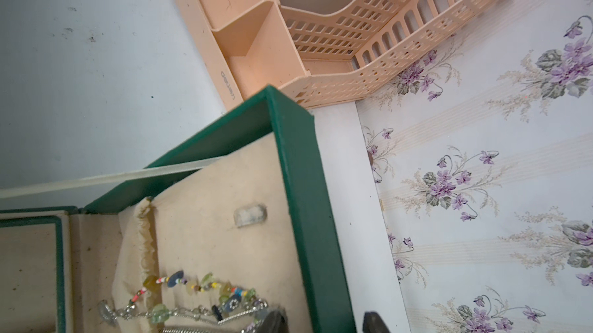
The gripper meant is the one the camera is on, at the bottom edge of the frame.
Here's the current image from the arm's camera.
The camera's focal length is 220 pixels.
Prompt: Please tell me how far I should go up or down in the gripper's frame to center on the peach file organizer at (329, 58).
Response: 119 mm up.

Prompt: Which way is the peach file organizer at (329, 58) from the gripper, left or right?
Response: Right.

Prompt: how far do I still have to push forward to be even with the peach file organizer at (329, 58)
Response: 431 mm.

